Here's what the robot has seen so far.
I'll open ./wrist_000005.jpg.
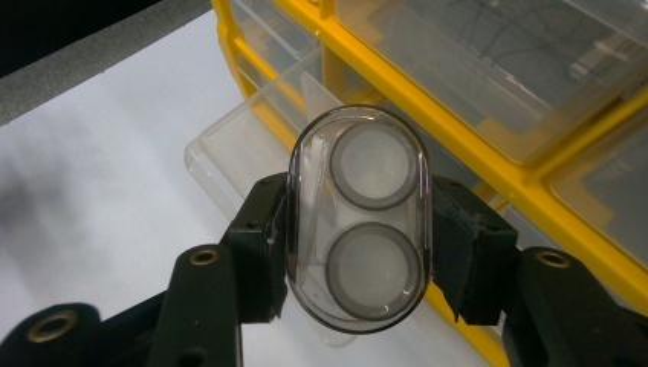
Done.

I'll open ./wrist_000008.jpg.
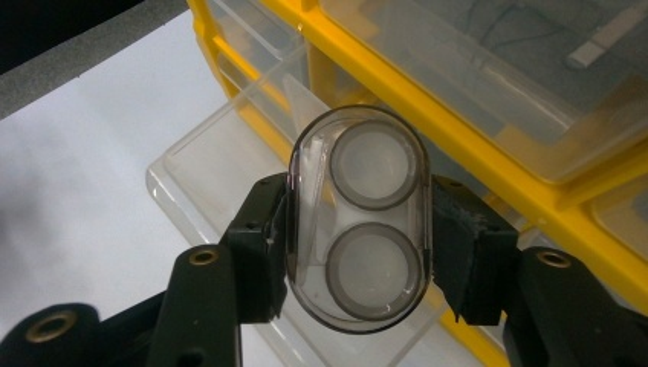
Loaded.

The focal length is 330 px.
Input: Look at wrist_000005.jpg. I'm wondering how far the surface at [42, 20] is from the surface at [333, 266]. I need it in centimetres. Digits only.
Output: 144.0
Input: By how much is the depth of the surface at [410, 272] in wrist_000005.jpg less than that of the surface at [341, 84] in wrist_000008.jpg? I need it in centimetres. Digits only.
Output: 10.0
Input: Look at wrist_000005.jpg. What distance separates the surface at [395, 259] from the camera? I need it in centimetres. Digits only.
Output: 8.0
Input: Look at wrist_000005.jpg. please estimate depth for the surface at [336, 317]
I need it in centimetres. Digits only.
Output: 8.0
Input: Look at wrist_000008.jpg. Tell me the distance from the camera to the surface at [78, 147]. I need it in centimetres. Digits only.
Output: 37.0
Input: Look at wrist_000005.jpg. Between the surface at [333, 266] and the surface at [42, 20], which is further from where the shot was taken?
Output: surface at [42, 20]
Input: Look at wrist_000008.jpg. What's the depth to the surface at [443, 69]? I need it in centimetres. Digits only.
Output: 11.1
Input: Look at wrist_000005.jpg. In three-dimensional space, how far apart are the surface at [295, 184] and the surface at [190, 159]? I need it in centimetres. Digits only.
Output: 9.9
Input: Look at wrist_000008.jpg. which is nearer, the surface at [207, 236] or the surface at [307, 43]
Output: surface at [207, 236]
